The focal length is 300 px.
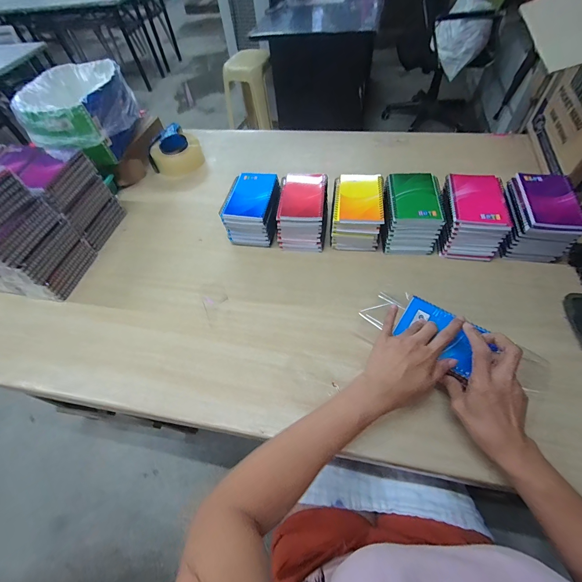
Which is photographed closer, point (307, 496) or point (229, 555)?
point (229, 555)

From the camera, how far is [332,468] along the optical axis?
53.8cm

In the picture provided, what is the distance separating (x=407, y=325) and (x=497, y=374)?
0.429 ft

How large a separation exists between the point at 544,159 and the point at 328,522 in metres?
0.92

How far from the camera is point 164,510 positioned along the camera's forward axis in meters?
1.24

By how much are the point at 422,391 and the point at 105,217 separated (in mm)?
765

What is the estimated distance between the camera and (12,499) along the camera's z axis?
1.31 meters

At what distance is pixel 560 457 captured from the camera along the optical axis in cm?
39.9

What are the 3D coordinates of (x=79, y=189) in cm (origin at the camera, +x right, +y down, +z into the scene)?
(-45.7, -22.0, 64.9)

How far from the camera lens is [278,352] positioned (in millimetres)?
515

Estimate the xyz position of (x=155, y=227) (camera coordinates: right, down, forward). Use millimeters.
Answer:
(-330, -155, 731)

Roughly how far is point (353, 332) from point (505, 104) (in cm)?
258.6

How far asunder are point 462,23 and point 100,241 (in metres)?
2.71

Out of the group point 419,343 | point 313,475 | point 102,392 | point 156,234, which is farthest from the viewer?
point 156,234

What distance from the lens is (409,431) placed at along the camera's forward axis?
42.9 cm

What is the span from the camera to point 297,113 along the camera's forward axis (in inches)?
88.43

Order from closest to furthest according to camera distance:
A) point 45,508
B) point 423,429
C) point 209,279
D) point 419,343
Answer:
1. point 419,343
2. point 423,429
3. point 209,279
4. point 45,508

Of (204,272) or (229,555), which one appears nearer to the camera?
(229,555)

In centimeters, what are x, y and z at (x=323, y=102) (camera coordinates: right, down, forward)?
(22.7, -131.0, 208.4)

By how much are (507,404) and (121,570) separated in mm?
1591

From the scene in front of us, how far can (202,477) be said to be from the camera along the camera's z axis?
1.27m

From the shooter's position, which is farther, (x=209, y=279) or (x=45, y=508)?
(x=45, y=508)

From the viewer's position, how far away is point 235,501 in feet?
0.96
